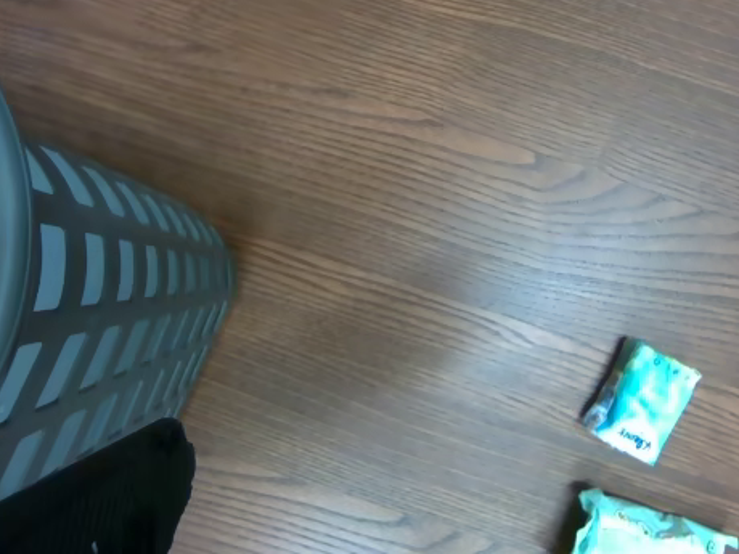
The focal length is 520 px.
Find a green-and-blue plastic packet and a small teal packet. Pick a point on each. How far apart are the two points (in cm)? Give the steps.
Green-and-blue plastic packet: at (627, 529), depth ≈ 35.1 cm
Small teal packet: at (630, 418), depth ≈ 35.5 cm
Difference in the image plane ≈ 7.4 cm
Depth difference = 35.5 - 35.1 = 0.4 cm
Distance = √(difference in the image plane² + depth difference²) = √(7.4² + 0.4²) = 7.4 cm
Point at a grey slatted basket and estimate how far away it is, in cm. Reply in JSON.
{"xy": [81, 267], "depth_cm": 17.3}
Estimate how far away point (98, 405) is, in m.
0.219
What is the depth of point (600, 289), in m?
0.387
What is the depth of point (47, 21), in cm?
38.4
